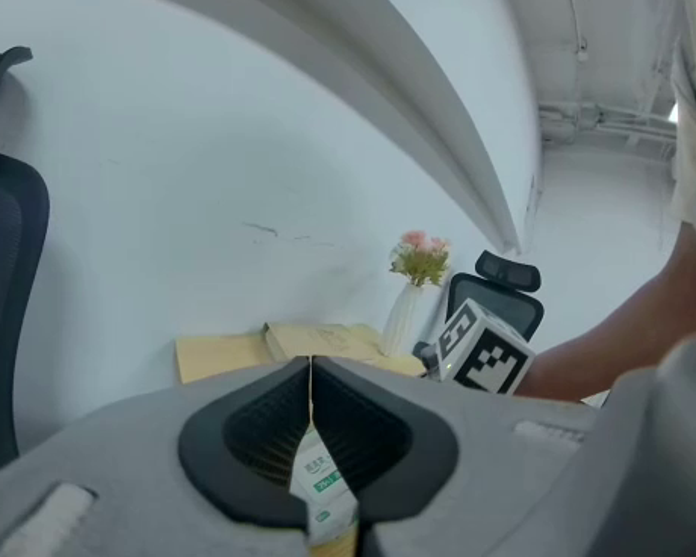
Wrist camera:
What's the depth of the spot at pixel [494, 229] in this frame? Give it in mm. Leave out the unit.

1734

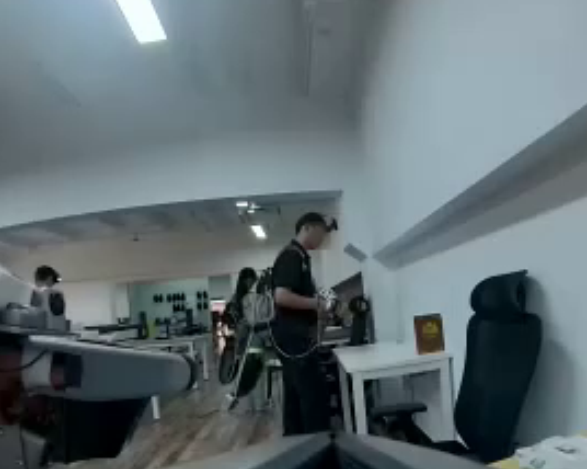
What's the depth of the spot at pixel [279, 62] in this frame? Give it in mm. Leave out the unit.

2963

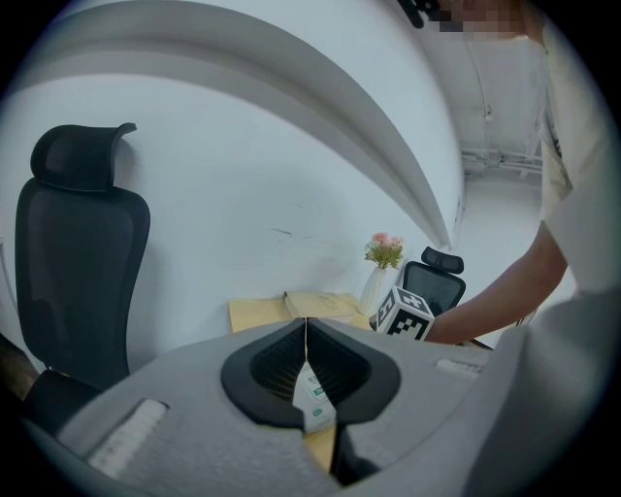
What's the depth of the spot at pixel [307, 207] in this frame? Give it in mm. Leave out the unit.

499

